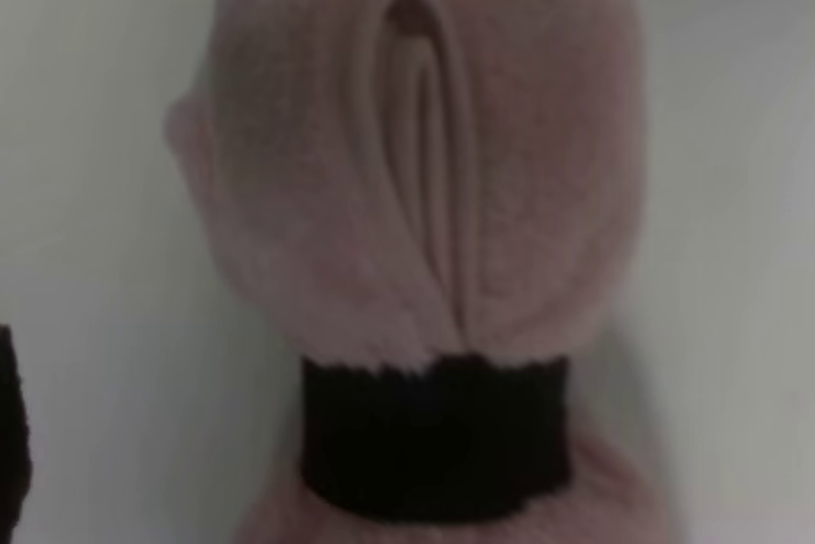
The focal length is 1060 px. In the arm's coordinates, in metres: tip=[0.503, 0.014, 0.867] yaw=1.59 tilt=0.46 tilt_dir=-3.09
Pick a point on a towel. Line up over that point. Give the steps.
Towel: pixel (426, 157)
Spot straight below the gripper: (469, 337)
Offset right in the image ≈ -0.007 m
Offset up in the image ≈ 0.033 m
Image right, in the arm's axes = (cos(yaw), sin(yaw)) = (cos(1.59), sin(1.59)) = (-0.019, 1.000)
Image up, in the arm's axes = (-sin(yaw), cos(yaw)) = (-1.000, -0.019)
Move = offset right × image right + offset up × image up = -0.007 × (-0.019, 1.000) + 0.033 × (-1.000, -0.019) = (-0.033, -0.008) m
New position = tip + move = (0.503, 0.014) + (-0.033, -0.008) = (0.470, 0.006) m
Distance to move = √((-0.033)² + (-0.008)²) = 0.034 m
Lined up to begin with (within 0.02 m)? 0.034 ≥ 0.02, so no
